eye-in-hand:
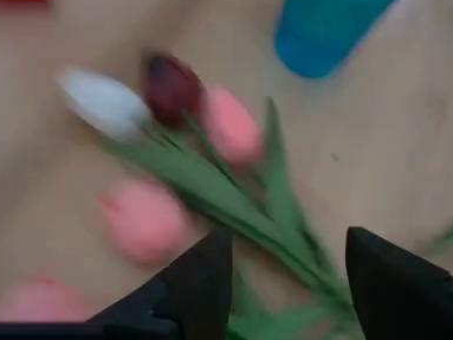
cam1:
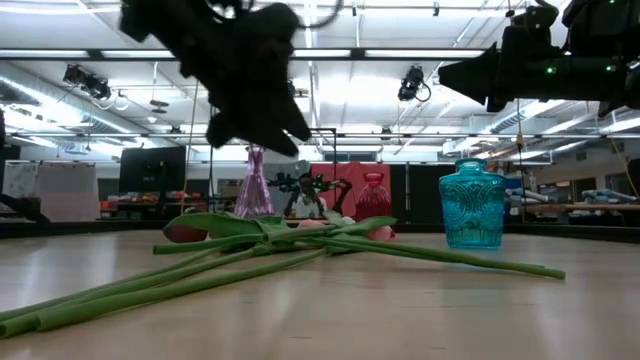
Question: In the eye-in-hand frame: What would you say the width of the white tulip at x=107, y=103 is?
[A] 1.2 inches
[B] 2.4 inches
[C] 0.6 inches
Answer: A

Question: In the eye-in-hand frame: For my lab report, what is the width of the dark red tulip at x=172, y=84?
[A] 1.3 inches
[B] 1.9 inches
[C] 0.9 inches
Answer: A

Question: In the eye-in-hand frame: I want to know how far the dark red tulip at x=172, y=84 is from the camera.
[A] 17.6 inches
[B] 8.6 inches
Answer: B

